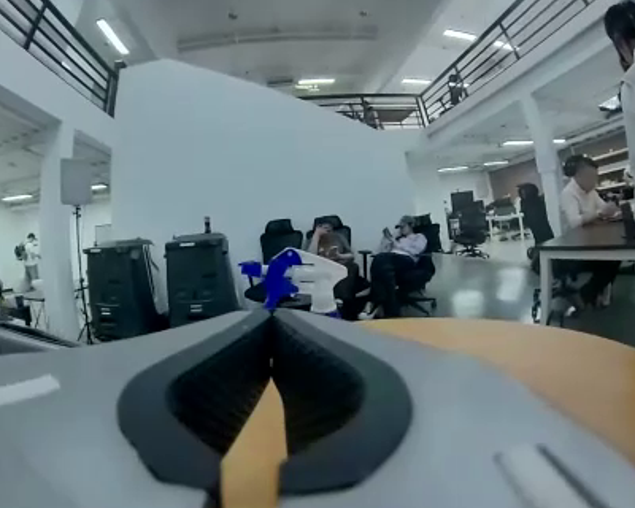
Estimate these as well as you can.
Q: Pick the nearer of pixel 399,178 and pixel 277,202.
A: Looks like pixel 277,202.
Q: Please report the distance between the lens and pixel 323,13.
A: About 4.04 metres.
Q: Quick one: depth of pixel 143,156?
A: Maybe 2.14 metres.
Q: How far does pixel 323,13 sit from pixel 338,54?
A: 1.68 metres or so.
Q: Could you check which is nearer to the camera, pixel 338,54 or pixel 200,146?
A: Pixel 200,146 is nearer.
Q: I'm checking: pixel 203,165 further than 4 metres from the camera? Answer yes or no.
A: no
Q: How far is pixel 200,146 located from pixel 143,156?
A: 0.71 metres
